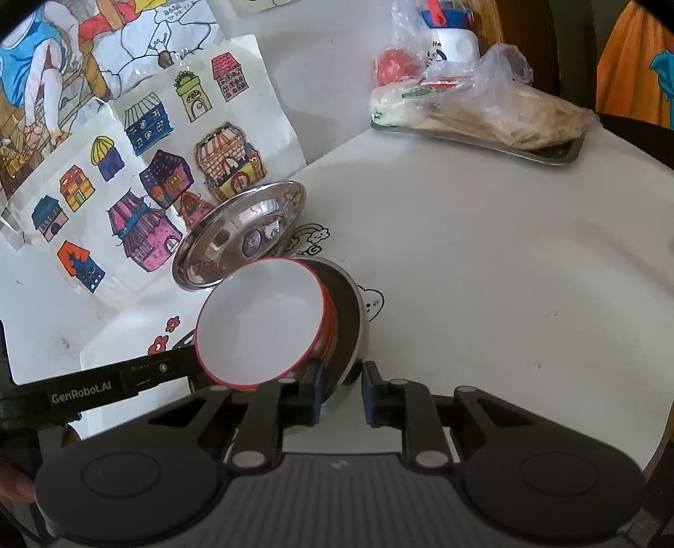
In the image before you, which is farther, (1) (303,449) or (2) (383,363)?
(2) (383,363)

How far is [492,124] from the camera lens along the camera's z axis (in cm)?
29.0

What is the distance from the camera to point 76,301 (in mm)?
317

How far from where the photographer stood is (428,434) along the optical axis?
65 millimetres

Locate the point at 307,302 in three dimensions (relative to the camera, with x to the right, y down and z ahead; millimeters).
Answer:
(-17, 5, 164)

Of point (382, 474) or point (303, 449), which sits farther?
point (303, 449)

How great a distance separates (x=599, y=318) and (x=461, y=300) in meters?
0.11

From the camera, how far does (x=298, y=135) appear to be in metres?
0.40

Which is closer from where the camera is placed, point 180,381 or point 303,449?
point 303,449

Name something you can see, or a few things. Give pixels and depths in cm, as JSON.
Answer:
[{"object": "round table", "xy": [506, 274], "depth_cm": 21.2}, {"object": "white bowls", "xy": [261, 325], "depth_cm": 16.9}]

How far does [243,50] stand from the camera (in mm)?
284

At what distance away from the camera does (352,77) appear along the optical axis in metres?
0.39

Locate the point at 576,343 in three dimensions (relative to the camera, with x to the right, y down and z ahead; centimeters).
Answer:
(15.4, 3.3, 15.9)

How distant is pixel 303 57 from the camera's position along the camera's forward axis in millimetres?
337

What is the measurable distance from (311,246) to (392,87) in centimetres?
26.5

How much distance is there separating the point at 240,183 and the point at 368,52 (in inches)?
11.35

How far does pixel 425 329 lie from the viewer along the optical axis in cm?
21.0

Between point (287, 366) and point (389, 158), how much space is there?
319 millimetres
